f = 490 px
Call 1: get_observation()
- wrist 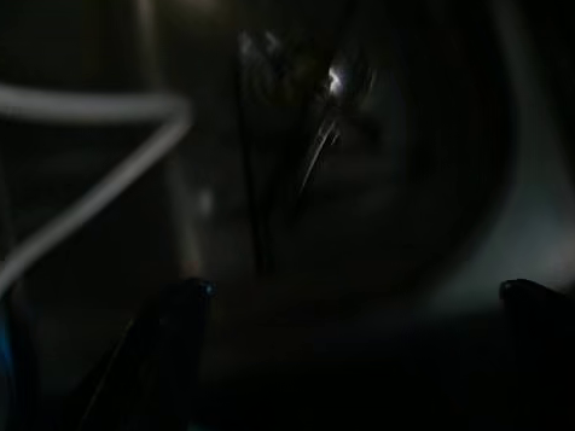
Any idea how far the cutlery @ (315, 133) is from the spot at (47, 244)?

24.8 cm

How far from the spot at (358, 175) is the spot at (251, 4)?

22.6 cm

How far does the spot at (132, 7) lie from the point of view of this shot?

55.6 cm

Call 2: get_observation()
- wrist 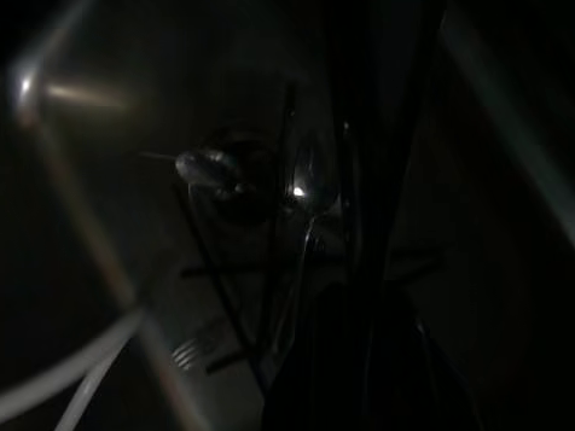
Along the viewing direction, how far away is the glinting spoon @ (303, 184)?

39.1 cm

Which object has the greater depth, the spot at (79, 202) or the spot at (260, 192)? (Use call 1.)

the spot at (260, 192)

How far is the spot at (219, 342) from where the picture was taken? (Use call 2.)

41.4 cm

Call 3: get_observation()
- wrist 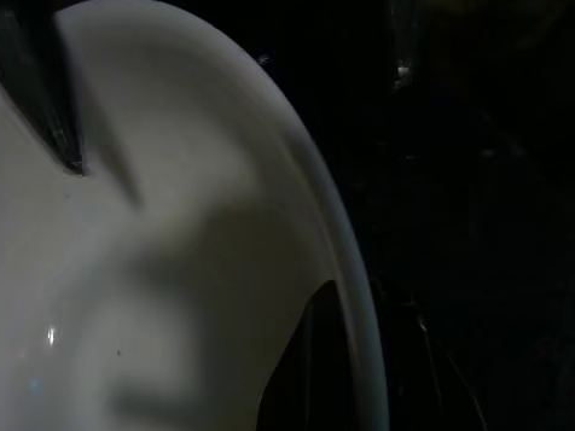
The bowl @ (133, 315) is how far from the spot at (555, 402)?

13.1 cm

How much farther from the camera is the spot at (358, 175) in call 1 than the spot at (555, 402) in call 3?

30.0 cm

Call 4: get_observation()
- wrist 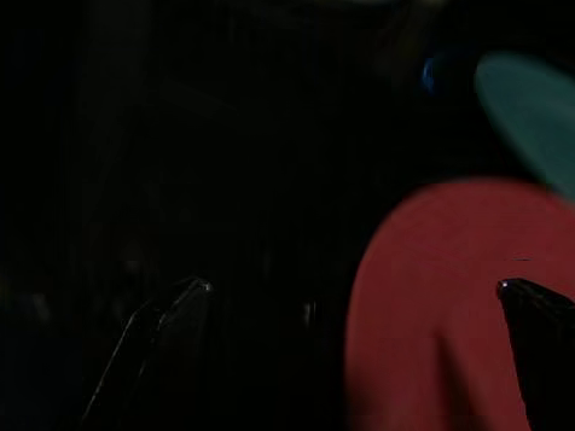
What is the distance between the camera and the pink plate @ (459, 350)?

14.0 cm

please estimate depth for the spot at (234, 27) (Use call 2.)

41.5 cm

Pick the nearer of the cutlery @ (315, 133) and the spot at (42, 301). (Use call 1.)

the spot at (42, 301)

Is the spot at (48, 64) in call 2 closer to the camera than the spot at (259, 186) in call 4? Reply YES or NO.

NO

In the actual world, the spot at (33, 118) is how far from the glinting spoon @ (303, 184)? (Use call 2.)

26.9 cm

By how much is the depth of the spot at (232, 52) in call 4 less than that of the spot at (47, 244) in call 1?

12.8 cm

